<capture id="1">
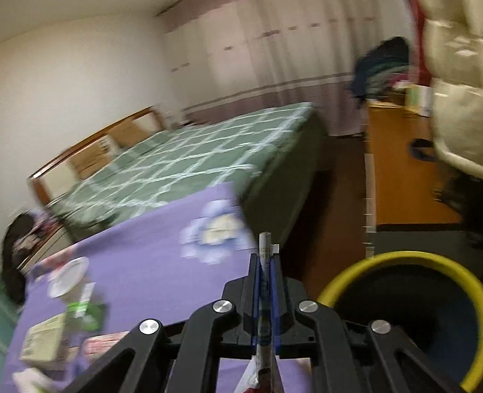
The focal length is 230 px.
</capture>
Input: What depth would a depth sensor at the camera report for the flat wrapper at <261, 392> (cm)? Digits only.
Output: 8.4
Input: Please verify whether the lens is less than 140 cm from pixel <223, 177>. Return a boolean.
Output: True
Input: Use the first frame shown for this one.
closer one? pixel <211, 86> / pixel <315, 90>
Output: pixel <315, 90>
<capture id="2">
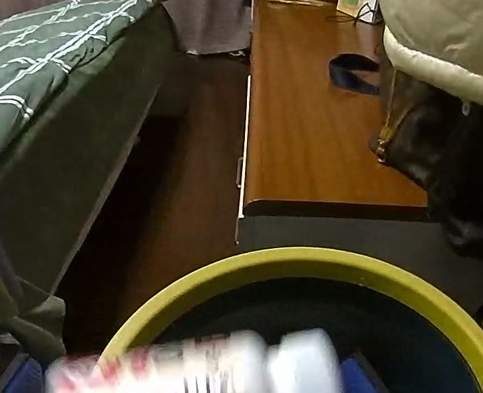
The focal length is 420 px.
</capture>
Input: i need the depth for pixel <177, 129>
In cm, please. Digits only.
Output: 194.7
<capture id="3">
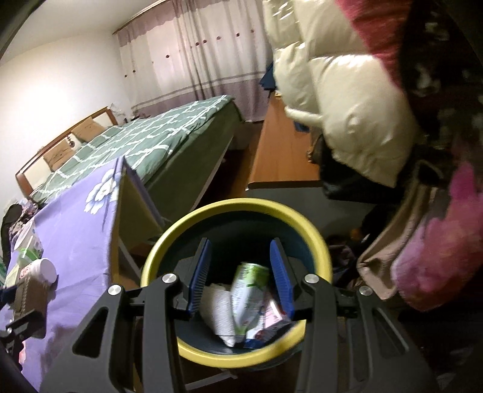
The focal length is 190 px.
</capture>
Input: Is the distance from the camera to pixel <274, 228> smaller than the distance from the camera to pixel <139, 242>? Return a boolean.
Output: True
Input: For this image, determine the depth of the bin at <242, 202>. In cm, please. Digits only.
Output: 28.1
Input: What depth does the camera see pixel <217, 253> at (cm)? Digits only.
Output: 31.1
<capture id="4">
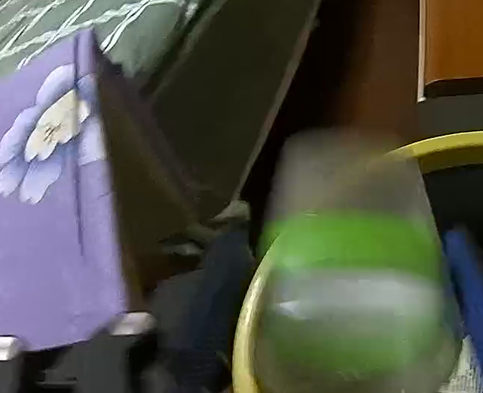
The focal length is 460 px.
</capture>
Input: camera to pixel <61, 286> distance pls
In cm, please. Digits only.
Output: 21.5
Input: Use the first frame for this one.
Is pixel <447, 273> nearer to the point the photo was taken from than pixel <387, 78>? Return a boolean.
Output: True
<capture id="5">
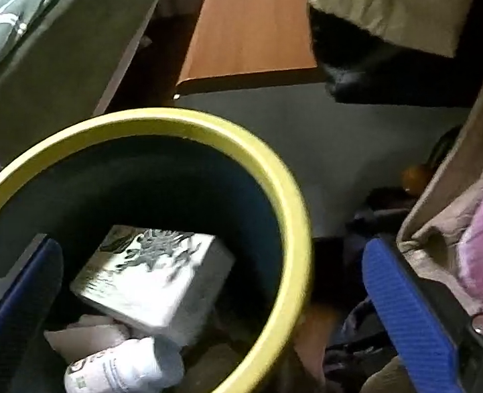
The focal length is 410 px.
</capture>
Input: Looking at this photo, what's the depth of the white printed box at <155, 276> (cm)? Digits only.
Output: 27.9
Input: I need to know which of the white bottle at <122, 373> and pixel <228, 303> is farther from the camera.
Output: pixel <228, 303>
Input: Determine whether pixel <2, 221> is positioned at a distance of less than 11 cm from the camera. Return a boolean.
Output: False
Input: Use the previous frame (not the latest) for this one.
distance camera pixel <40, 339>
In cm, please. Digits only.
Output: 19.9
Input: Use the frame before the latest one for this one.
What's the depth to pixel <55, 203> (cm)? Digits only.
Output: 26.3
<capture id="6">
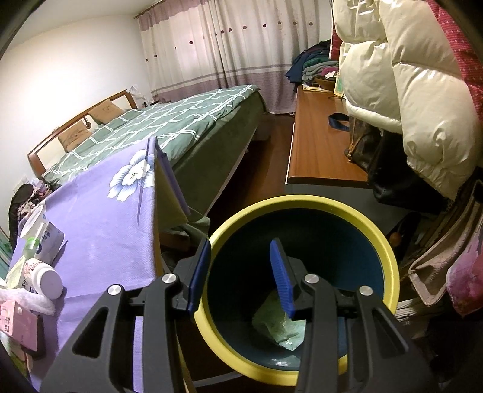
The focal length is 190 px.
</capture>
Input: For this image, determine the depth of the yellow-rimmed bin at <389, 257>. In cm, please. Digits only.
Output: 15.0
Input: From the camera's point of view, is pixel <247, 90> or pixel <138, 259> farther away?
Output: pixel <247, 90>
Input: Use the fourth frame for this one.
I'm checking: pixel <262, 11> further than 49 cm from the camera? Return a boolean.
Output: True
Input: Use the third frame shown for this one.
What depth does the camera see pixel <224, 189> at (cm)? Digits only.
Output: 154.9
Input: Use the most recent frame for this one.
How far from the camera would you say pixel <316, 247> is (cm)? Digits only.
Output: 26.4
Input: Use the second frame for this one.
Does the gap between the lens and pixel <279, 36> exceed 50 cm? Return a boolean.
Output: True
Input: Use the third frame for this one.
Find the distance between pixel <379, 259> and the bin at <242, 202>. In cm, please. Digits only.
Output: 21.0
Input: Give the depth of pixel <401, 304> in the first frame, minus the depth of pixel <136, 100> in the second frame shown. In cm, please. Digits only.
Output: -115.5
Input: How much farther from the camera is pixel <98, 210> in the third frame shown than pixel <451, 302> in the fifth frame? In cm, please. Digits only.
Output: 17.9
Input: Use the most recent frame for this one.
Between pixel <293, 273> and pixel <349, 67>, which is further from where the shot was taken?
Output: pixel <349, 67>
